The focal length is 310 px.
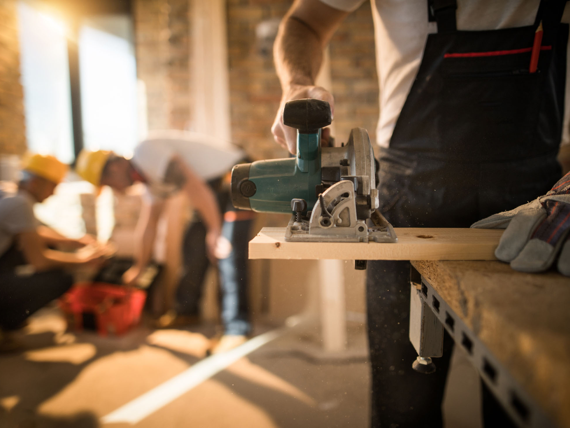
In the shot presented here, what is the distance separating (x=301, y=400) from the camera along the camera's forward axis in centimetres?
157

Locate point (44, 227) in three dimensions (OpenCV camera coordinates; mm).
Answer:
(-2044, 114, 2676)

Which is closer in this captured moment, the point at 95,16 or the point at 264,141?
the point at 264,141

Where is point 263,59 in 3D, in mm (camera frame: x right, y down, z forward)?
(-144, -1064, 2128)

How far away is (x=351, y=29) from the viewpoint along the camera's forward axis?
1984 millimetres

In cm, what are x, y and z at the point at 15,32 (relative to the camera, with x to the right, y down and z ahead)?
(-227, -153, 266)

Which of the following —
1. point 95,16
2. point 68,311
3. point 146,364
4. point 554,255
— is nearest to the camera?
point 554,255

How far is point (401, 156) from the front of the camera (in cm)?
88

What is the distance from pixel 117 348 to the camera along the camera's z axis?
2155 mm

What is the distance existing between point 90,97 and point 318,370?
3401 millimetres

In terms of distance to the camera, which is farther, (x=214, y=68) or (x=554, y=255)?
(x=214, y=68)

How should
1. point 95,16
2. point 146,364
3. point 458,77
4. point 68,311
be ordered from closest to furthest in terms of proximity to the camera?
1. point 458,77
2. point 146,364
3. point 68,311
4. point 95,16

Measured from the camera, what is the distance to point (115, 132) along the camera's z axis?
331 cm

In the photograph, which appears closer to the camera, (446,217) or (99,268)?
(446,217)

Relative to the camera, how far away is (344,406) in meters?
1.45

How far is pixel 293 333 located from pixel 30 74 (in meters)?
3.25

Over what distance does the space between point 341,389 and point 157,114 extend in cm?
311

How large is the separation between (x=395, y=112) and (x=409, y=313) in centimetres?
58

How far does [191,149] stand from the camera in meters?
2.19

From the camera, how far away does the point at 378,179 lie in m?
0.84

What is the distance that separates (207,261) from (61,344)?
113 cm

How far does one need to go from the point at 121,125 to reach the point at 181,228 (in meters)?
1.58

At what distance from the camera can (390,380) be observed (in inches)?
35.0
